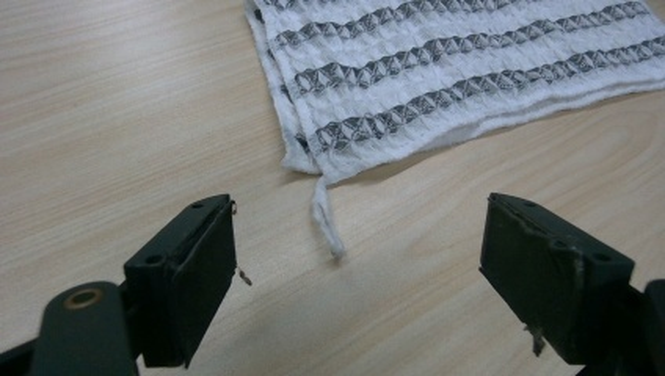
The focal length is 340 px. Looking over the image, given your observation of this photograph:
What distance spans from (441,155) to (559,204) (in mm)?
57

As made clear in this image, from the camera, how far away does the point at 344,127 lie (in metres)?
0.166

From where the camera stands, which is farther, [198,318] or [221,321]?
[221,321]

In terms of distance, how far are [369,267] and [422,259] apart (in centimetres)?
2.2

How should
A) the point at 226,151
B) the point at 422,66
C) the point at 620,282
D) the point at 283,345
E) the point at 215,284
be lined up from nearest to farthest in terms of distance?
1. the point at 620,282
2. the point at 215,284
3. the point at 283,345
4. the point at 226,151
5. the point at 422,66

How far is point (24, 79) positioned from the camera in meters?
0.167

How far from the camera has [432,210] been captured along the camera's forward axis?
149mm

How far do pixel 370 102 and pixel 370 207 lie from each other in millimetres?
56

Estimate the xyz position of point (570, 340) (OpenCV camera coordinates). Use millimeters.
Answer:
(45, 29, 64)

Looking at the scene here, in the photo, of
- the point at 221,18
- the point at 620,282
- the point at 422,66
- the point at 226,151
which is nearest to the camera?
the point at 620,282

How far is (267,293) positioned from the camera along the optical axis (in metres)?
0.126

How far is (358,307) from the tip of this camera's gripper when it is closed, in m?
0.039

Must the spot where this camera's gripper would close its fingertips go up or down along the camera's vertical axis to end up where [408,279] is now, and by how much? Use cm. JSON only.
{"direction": "down", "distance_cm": 2.8}

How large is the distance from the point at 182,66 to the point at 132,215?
0.088 metres

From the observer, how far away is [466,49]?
194mm

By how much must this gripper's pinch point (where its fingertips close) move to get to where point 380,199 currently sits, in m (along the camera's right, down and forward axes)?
(0.011, -0.002, 0.036)

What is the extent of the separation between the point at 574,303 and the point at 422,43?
0.167m

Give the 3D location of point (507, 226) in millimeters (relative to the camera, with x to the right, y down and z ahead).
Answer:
(44, 10, 85)

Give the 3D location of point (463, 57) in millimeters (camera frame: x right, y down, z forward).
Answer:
(74, -74, 192)

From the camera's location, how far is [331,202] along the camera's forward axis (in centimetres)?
14.7

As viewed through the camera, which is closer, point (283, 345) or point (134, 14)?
point (283, 345)

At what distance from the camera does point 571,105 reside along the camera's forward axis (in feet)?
0.620

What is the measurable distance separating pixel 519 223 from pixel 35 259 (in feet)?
0.528

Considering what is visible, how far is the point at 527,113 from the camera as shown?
183mm

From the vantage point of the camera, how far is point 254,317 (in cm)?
12.1

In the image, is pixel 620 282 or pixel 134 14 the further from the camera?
pixel 134 14

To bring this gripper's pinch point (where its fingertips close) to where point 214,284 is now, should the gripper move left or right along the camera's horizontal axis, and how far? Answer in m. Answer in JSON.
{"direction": "left", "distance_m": 0.039}
